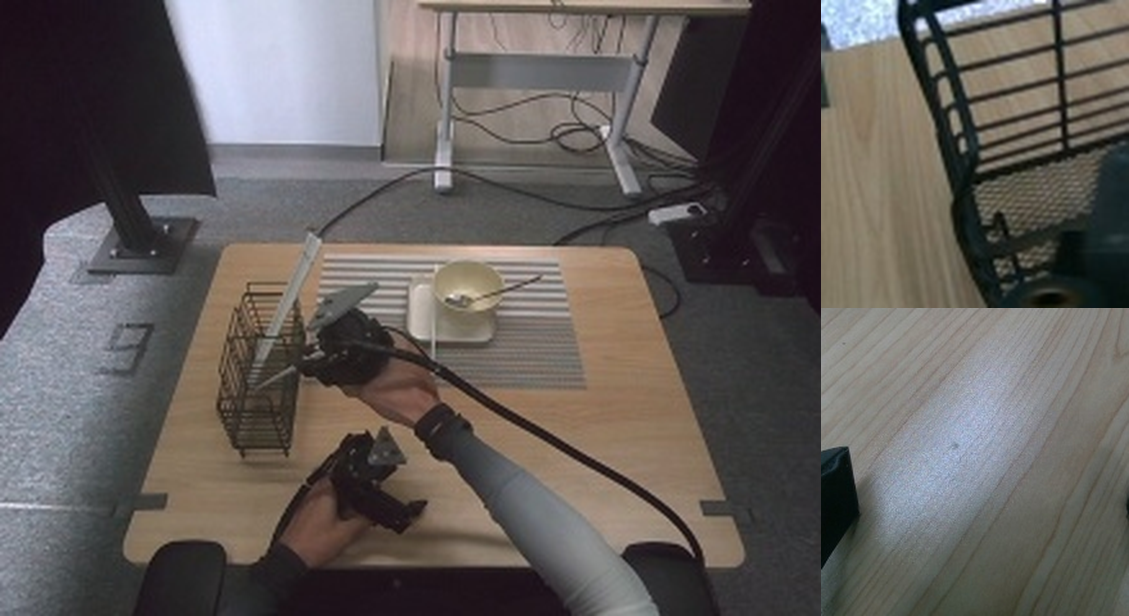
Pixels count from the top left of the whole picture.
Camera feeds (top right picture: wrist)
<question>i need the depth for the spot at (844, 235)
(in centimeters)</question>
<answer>Approximately 31.7 cm.</answer>
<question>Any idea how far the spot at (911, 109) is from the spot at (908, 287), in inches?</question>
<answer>Approximately 3.7 in.</answer>
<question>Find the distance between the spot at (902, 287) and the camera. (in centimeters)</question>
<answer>Approximately 29.7 cm.</answer>
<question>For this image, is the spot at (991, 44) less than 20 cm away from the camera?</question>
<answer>Nope.</answer>
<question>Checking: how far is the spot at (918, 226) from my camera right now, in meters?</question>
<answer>Approximately 0.312 m.</answer>
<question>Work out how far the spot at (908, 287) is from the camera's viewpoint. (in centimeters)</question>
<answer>Approximately 29.7 cm.</answer>
